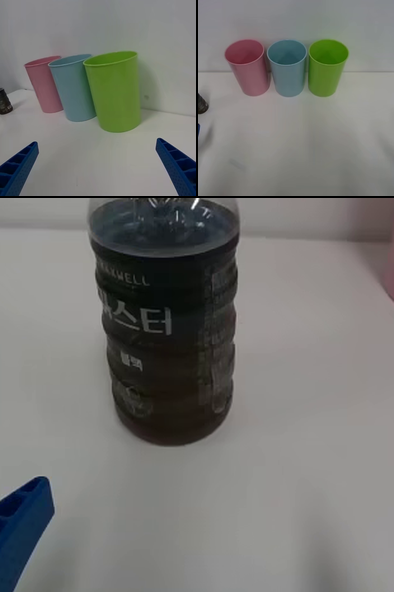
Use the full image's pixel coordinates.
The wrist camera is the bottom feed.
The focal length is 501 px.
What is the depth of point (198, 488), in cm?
25.4
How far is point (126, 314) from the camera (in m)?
0.226
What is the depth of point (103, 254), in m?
0.214
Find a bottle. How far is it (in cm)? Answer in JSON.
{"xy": [165, 262], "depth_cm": 20.5}
